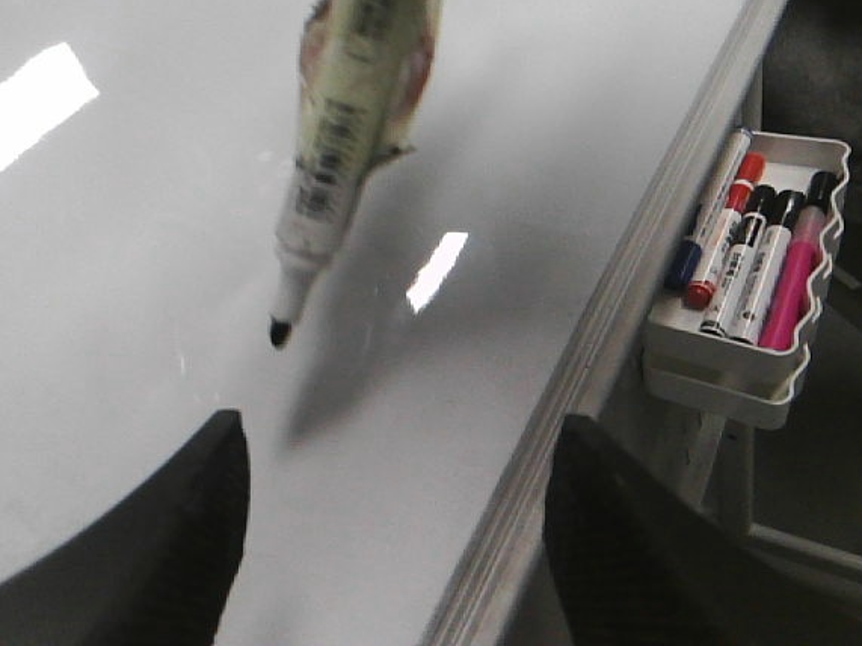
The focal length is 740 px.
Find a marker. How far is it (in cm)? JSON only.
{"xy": [352, 116], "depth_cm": 15.8}
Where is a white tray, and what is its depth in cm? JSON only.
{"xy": [802, 343], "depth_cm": 42.3}
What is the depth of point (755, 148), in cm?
53.7
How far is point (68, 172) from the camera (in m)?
0.215
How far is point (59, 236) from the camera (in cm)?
20.5
